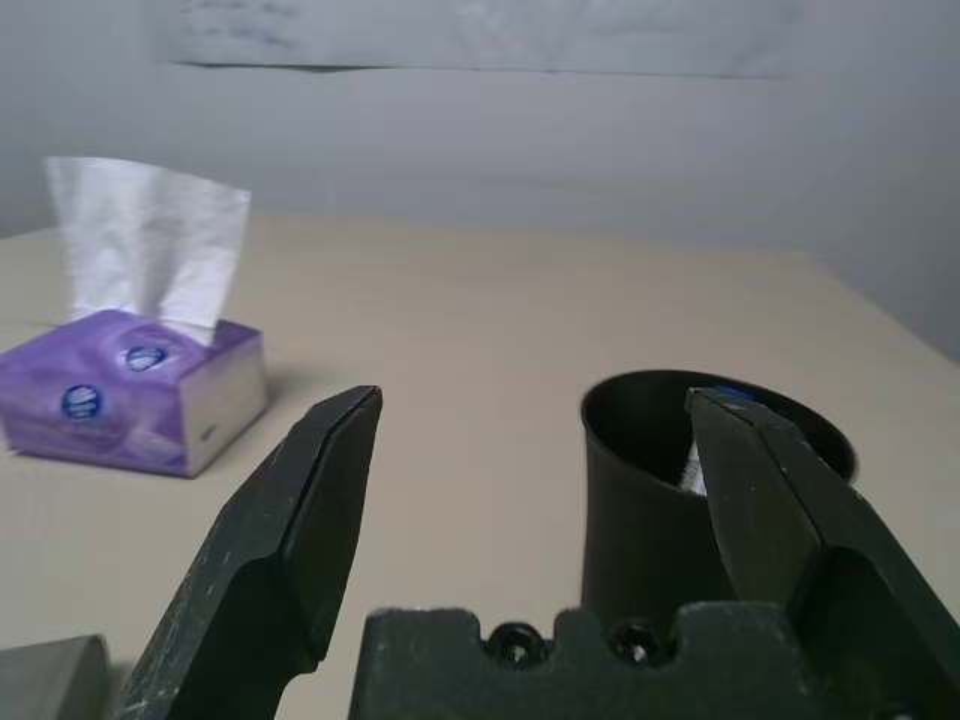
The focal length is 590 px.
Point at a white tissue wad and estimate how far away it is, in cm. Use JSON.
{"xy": [152, 233], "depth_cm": 35.4}
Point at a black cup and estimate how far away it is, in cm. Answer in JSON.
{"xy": [651, 555], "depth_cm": 17.0}
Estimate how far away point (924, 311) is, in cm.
134.9
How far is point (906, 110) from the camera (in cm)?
119.3
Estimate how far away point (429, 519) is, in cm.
31.7
